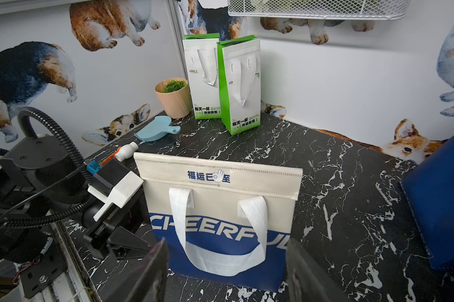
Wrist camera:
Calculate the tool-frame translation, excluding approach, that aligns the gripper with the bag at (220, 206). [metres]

left by 0.010 metres, then down by 0.060 metres

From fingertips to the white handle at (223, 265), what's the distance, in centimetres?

around 17.8 centimetres

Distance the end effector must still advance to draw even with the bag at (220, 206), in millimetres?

around 94 millimetres

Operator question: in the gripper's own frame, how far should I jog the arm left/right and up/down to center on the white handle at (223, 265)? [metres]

left by 0.007 metres, then down by 0.155 metres

